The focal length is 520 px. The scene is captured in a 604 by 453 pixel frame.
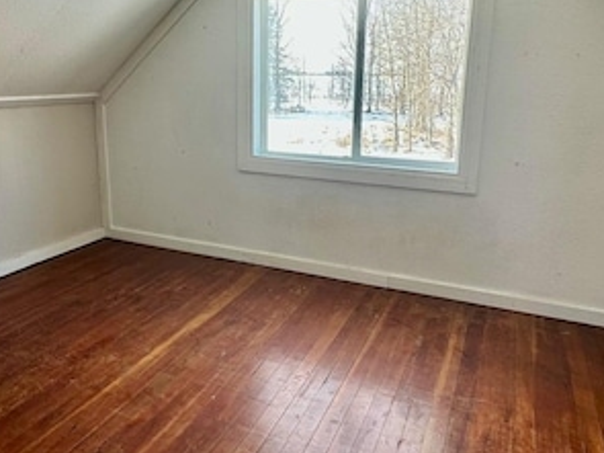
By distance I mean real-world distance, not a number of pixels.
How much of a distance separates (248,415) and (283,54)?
7.33 feet

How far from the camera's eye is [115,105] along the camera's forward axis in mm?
3777

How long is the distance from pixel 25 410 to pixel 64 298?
1.09 metres

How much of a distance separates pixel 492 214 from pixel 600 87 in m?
0.82

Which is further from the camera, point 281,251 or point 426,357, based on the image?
point 281,251

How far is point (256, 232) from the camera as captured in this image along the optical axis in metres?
3.60

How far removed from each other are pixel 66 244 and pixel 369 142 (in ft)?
7.62

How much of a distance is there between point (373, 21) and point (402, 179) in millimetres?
950

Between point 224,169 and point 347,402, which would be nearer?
point 347,402

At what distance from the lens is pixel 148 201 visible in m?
3.89

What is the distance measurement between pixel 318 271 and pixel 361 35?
1.50 metres

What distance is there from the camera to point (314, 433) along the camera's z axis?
6.58 ft

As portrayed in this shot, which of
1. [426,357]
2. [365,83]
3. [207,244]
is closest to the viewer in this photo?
[426,357]

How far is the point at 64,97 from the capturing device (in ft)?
11.6

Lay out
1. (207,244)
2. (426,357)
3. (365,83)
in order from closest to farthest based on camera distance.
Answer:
1. (426,357)
2. (365,83)
3. (207,244)

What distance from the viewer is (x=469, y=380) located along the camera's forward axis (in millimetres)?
2388

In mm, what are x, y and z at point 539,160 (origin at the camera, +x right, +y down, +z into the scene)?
(1229, -358, 2826)

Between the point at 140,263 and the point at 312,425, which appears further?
the point at 140,263

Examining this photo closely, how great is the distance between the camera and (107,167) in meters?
3.96

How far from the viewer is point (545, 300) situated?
118 inches

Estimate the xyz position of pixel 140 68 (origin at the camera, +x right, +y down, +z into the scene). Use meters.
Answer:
(-1.17, -1.14, 3.61)

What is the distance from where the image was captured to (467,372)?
245 centimetres

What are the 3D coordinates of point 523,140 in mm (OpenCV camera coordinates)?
(1152, -468, 2832)
